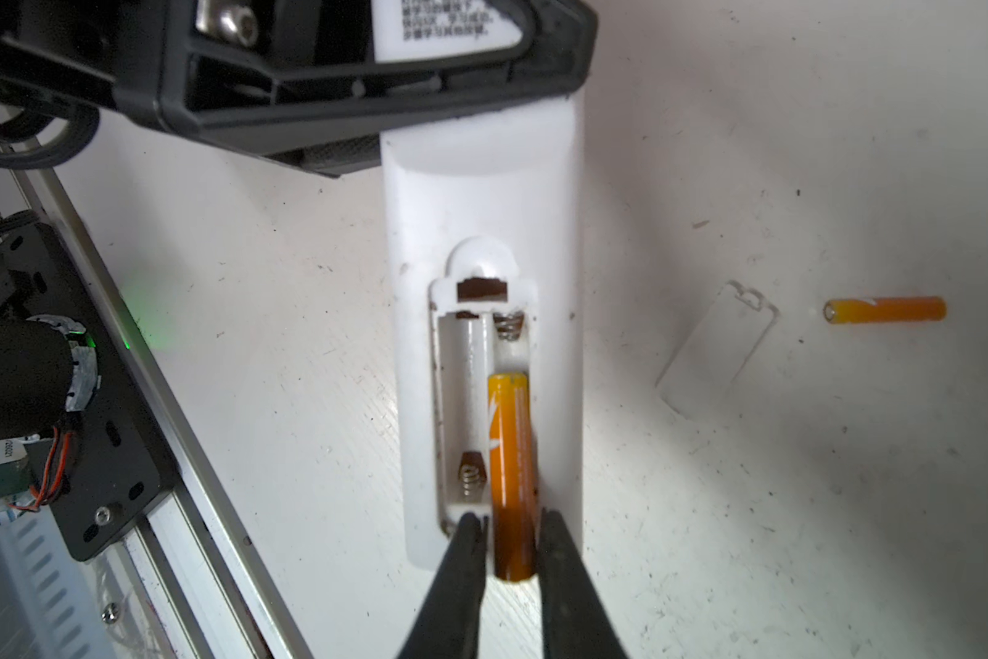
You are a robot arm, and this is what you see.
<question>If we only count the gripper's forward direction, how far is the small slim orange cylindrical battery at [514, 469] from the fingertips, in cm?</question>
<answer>0.7 centimetres</answer>
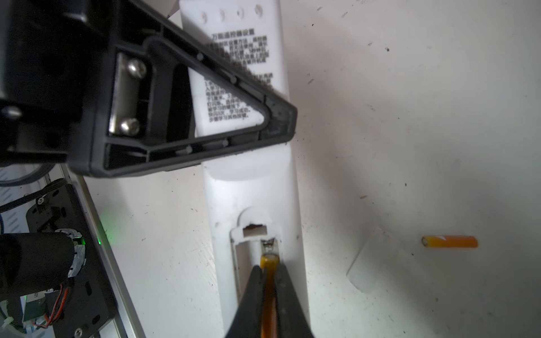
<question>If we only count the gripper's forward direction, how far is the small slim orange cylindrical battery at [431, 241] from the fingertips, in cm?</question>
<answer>7.2 centimetres</answer>
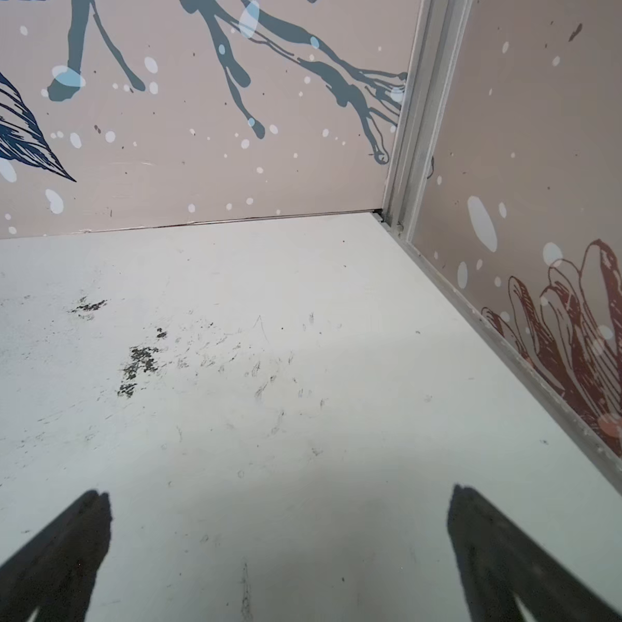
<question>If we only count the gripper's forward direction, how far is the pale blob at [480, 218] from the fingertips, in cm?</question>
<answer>31.0 centimetres</answer>
